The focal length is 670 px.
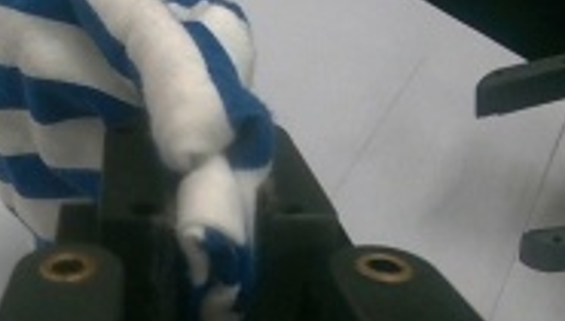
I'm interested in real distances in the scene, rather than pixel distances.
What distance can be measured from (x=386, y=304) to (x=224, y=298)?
2.1 centimetres

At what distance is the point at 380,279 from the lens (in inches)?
3.15

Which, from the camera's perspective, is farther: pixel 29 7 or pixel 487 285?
pixel 487 285

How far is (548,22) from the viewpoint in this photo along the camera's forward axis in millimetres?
546

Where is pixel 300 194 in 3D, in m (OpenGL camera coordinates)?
(0.002, -0.005, -0.094)

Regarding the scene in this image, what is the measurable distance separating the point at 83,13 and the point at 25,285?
0.055 metres

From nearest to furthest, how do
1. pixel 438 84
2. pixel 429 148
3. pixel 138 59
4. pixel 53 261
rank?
pixel 53 261 < pixel 138 59 < pixel 429 148 < pixel 438 84

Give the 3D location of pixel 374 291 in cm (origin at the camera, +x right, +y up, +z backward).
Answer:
(1.0, -1.5, -7.8)

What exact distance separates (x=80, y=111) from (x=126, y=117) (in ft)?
0.034

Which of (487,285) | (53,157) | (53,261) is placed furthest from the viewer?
(487,285)

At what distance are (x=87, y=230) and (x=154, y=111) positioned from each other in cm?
2.1

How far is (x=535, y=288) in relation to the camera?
1.159 feet

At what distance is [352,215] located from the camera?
1.100 feet

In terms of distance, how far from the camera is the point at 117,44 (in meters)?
0.106

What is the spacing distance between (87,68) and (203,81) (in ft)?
0.084

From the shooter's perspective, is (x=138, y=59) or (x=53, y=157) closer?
(x=138, y=59)

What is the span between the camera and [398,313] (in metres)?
0.074

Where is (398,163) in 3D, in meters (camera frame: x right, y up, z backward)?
(0.059, -0.003, -0.372)

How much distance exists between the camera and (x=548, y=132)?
44.0 cm

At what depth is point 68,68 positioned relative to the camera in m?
0.111

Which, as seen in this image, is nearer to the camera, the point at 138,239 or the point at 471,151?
the point at 138,239

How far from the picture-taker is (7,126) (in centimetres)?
12.7
